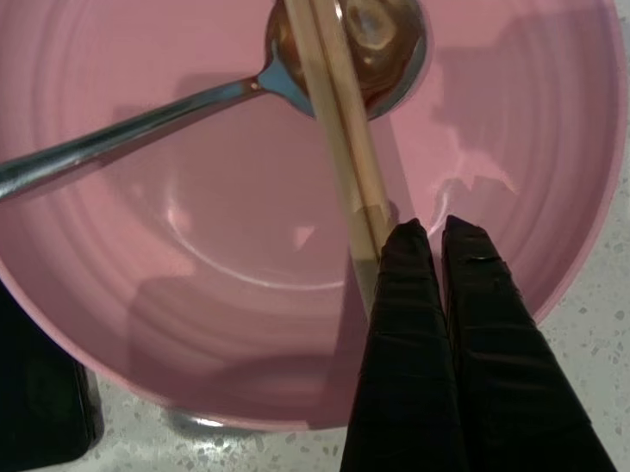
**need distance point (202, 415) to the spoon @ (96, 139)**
The distance is about 9 centimeters.

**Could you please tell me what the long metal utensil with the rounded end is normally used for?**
Scooping and eating food

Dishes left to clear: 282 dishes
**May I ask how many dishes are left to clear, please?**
282 dishes

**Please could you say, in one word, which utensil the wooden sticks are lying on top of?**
Spoon

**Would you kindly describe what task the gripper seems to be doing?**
It seems to be picking up or placing utensils at a pink dish.

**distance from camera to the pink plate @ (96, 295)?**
18 centimeters.

